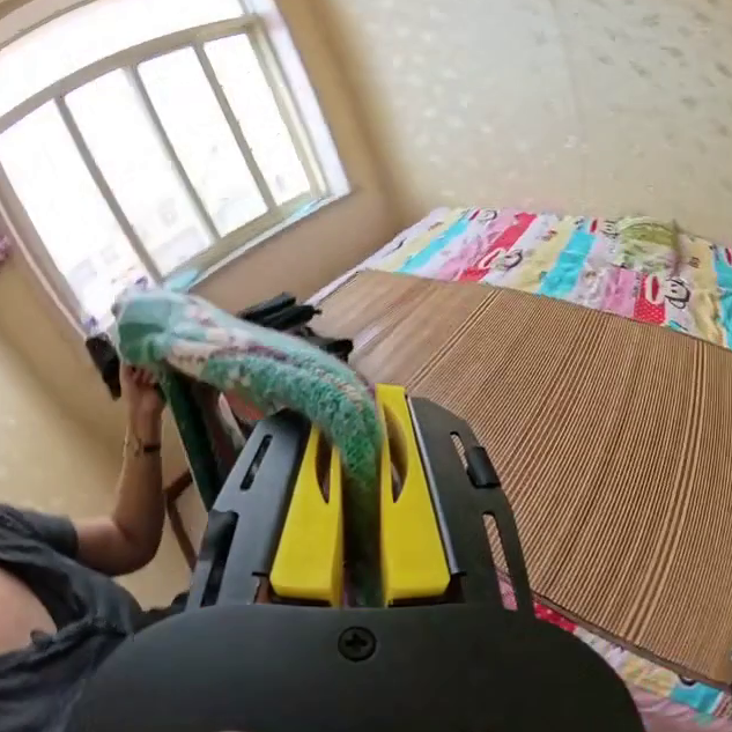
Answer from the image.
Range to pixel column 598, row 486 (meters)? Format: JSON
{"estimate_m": 0.498}
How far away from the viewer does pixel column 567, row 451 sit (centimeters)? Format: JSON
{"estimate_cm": 57.5}
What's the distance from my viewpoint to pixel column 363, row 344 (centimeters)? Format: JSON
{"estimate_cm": 106.4}
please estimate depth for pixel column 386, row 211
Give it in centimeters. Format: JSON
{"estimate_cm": 219.1}
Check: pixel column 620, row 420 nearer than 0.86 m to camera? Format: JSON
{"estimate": true}
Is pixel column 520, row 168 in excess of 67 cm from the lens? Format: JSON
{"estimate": true}
